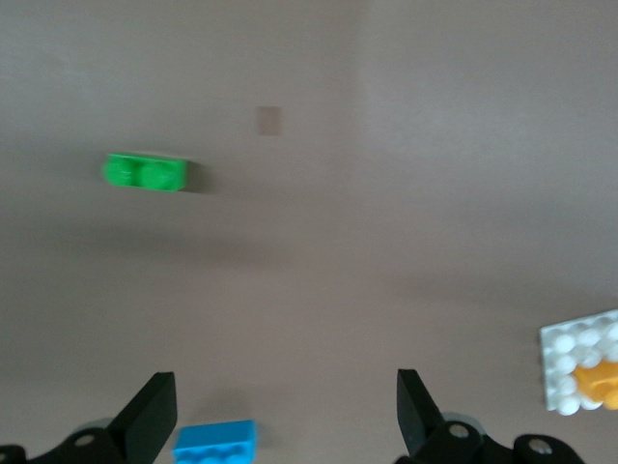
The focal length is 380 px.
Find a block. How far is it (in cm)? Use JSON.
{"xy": [228, 442], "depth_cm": 46.1}
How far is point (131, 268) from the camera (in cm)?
43.5
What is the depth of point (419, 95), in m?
0.403
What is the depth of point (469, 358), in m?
0.489
